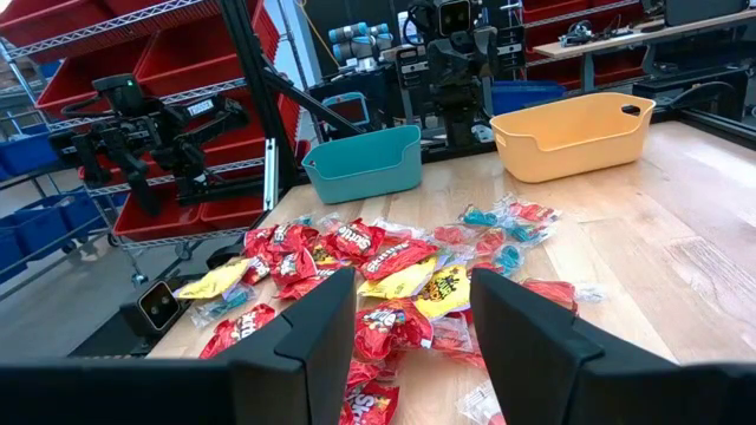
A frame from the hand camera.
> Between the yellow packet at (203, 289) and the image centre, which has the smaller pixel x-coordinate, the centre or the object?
the object
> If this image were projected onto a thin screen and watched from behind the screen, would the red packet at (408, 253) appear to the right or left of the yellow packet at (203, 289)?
left
